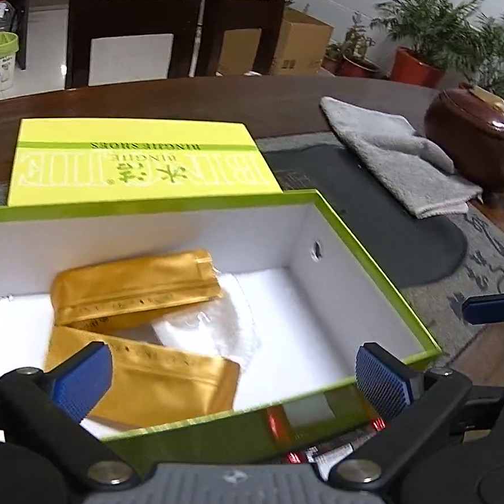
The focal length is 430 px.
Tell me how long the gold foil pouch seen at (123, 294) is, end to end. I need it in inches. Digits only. 4.9
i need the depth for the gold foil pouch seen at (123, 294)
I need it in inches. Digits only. 12.0
